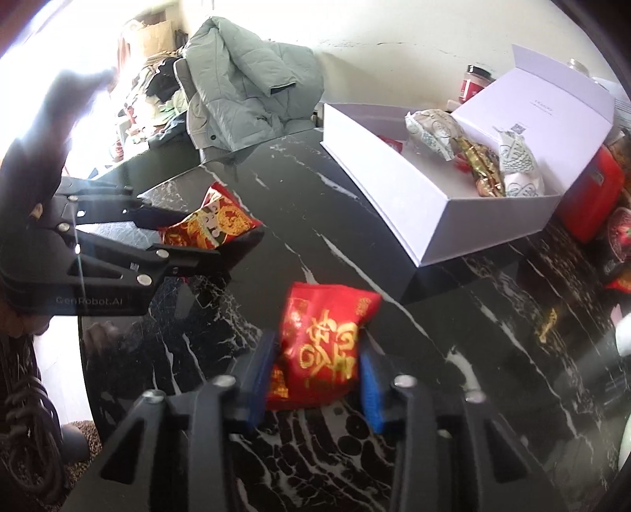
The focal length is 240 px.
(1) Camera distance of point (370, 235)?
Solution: 182 mm
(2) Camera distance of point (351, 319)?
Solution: 109 mm
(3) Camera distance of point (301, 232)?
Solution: 183 mm
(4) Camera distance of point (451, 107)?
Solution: 396 mm
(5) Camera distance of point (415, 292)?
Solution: 150 mm
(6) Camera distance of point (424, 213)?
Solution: 141 mm
